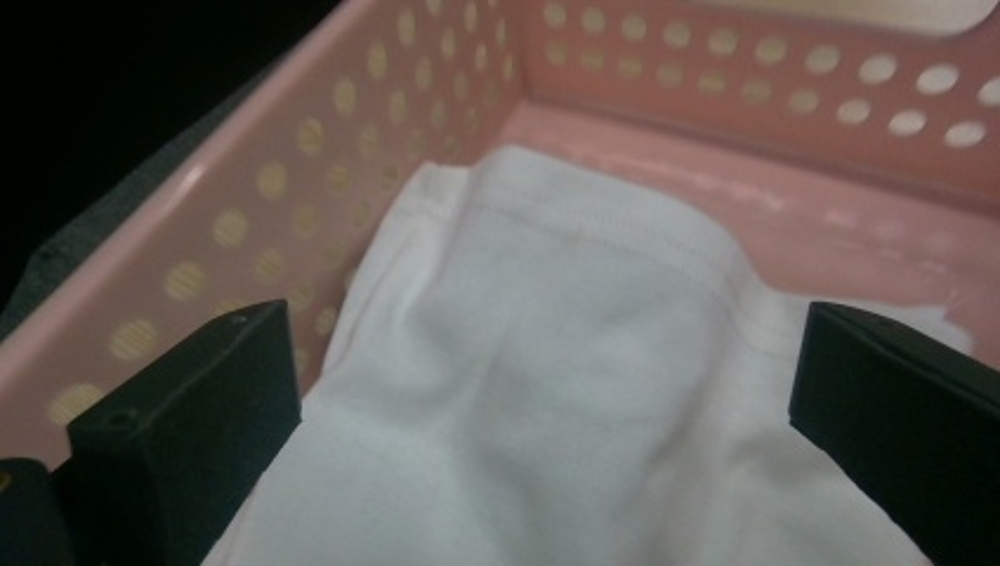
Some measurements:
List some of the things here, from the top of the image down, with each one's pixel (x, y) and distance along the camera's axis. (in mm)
- pink plastic basket: [862, 161], 173 mm
- white cloth: [531, 359], 122 mm

